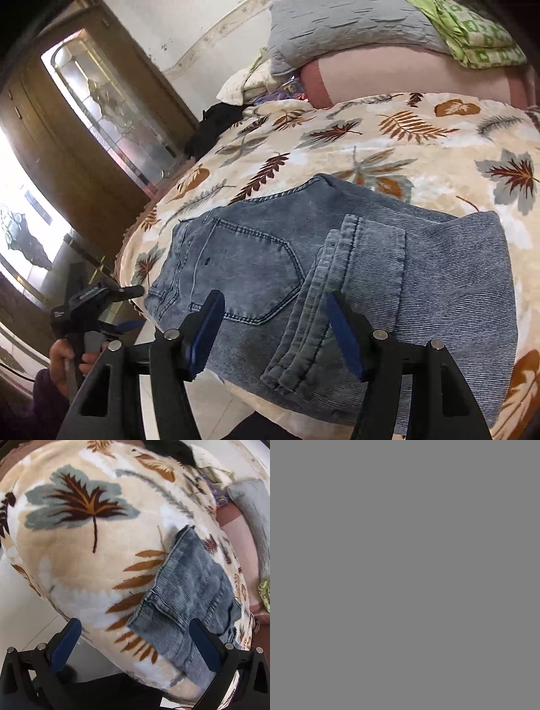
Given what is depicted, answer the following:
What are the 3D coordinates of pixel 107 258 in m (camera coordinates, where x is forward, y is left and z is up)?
(0.867, 0.919, -0.109)

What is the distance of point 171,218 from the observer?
49.9cm

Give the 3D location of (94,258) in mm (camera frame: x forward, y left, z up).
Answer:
(815, 971, -108)

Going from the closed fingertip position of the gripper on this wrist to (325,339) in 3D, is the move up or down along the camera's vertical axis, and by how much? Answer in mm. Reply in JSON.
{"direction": "down", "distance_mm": 41}

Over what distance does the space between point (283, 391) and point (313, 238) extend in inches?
5.89

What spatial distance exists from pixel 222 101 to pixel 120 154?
65.6 centimetres

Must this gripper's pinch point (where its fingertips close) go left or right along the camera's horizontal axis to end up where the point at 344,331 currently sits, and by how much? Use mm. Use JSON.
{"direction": "right", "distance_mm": 31}

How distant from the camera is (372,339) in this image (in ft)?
0.23

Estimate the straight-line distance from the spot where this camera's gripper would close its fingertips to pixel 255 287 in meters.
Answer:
0.08

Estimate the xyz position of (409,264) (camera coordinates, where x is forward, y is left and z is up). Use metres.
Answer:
(0.151, -0.117, -0.022)

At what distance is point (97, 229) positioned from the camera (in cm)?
81.5

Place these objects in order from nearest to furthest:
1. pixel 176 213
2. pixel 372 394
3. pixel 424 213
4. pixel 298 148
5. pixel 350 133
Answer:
pixel 372 394 < pixel 424 213 < pixel 350 133 < pixel 298 148 < pixel 176 213

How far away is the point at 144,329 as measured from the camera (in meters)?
0.97

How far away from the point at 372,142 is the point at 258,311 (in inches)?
13.04

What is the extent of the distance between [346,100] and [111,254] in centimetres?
129.0

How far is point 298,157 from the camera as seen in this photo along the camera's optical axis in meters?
0.39

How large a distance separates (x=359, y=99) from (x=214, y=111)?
1.948 ft

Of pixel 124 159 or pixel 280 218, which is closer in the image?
pixel 280 218

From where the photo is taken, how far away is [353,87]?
0.47 m

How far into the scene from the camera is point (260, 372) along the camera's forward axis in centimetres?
15.0

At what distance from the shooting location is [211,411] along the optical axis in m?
0.54

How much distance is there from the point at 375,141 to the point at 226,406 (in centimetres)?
85.8

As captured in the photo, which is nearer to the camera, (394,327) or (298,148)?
(394,327)

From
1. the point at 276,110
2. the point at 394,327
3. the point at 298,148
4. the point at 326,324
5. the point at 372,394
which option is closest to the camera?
the point at 372,394

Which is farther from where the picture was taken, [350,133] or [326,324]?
[350,133]

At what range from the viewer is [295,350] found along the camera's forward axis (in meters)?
0.15

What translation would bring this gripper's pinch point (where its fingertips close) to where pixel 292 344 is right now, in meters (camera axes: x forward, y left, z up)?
(0.028, -0.014, -0.051)
